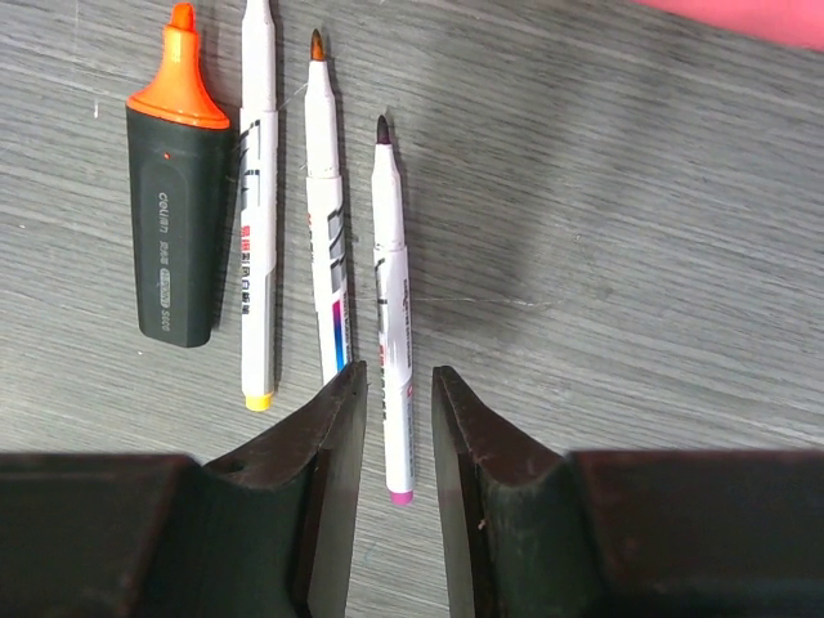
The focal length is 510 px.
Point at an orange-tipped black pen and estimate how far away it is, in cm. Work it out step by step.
Position in the image: (178, 134)
Edges: (131, 178), (227, 173)
Size in pixels = √((227 - 131)² + (178 - 173)²) = 96 px
Actual size ≈ 2.7 cm
Distance = focal length · actual size / size in pixels = 510 · 2.7 / 96 = 14.3 cm
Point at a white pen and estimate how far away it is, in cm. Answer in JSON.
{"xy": [388, 205], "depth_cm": 14.1}
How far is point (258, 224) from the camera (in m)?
0.15
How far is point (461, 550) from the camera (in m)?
0.07
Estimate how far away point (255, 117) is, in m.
0.13
